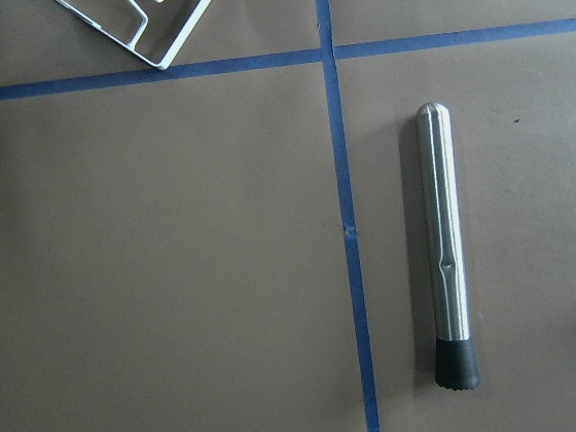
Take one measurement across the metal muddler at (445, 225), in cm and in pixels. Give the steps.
True span: about 20.7 cm
Opposite edges: (437, 103), (457, 389)
Span in the image = sqrt((457 - 437)^2 + (389 - 103)^2) = 287 px
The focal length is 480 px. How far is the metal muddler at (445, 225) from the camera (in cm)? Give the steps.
Depth = focal length * true span / span in the image = 480 * 20.7 / 287 = 34.6 cm
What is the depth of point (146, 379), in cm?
36.0
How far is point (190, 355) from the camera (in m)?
0.360
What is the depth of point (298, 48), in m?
0.356
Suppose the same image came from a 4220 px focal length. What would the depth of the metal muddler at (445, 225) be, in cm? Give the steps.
Depth = focal length * true span / span in the image = 4220 * 20.7 / 287 = 304.4 cm
